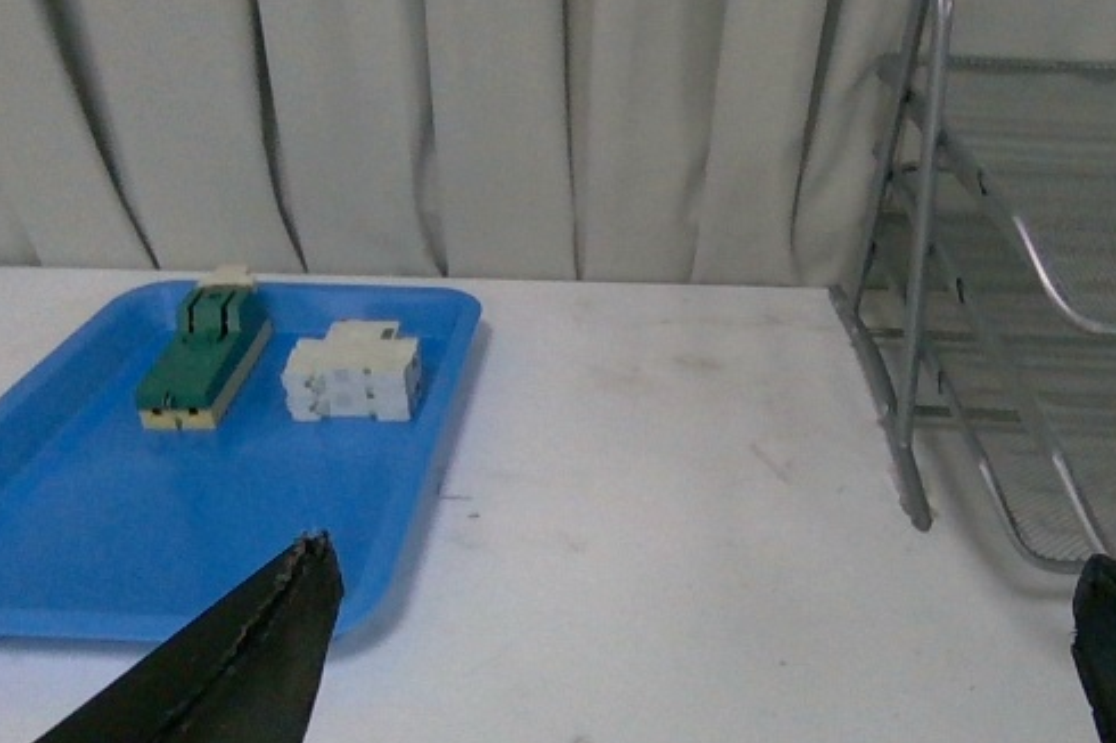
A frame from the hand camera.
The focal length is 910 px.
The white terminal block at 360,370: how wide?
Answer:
approximately 0.080 m
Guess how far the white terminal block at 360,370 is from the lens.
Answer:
approximately 0.552 m
